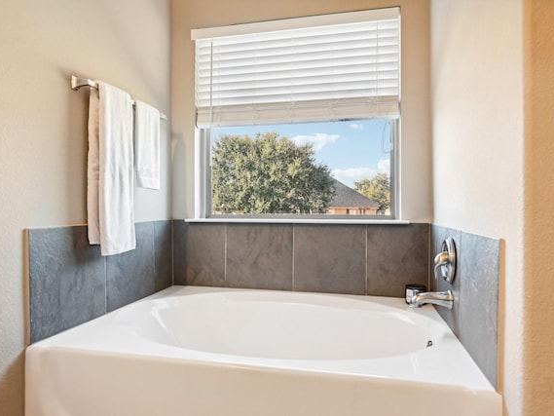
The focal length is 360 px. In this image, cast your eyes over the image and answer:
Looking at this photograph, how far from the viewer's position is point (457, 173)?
1391mm

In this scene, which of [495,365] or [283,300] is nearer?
[495,365]

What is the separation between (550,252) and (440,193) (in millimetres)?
944

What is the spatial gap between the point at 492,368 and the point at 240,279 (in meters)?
1.41

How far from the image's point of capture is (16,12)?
3.98ft

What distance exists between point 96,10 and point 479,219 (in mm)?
1760

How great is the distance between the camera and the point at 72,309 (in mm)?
1435

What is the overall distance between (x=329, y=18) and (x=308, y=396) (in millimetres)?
1883

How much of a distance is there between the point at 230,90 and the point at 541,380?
1991 millimetres

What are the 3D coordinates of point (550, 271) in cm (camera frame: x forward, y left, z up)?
(79, -60, -14)

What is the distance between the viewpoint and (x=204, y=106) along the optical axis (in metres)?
2.23

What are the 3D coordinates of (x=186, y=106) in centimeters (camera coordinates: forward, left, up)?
(224, 56, 63)

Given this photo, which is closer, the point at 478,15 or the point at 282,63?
the point at 478,15

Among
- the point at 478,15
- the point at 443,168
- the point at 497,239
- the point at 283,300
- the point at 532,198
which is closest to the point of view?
the point at 532,198

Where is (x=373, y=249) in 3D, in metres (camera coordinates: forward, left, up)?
(1.96, -0.53, -0.23)

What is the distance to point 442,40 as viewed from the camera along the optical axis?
1633 millimetres

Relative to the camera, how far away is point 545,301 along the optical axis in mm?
790

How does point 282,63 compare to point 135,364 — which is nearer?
point 135,364

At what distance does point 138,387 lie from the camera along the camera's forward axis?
1.14 meters

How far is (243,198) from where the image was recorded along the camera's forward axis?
7.42ft

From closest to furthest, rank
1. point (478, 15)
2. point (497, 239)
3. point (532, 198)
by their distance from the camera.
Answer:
point (532, 198)
point (497, 239)
point (478, 15)

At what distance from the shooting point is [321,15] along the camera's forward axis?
2.02 m

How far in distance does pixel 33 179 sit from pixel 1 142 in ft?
0.53
